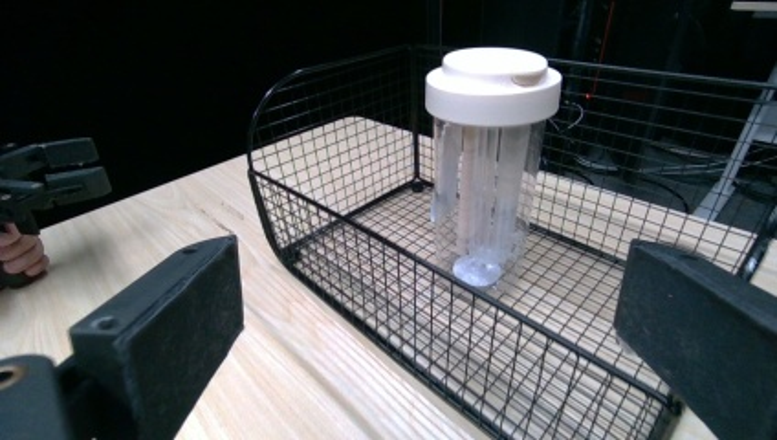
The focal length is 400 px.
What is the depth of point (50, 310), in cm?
35.1
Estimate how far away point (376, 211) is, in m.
0.44
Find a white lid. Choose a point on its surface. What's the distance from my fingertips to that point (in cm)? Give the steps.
Where the fingertips would meet: pixel (419, 250), depth ≈ 11.2 cm
White lid: pixel (495, 85), depth ≈ 22.7 cm
Forward = object depth - fingertip depth = 22.7 - 11.2 = 11.5 cm
Right of the fingertips ≈ 5.3 cm
Down from the fingertips ≈ -8.6 cm
Total distance = √(forward² + right² + down²) = √(11.5² + 5.3² + (-8.6)²) = 15.3 cm
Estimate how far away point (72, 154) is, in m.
0.40
